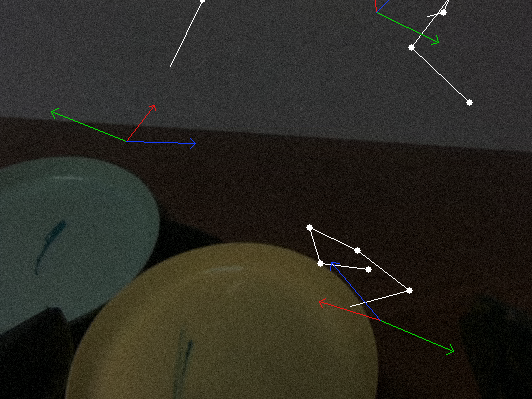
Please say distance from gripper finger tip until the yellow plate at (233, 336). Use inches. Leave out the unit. 7
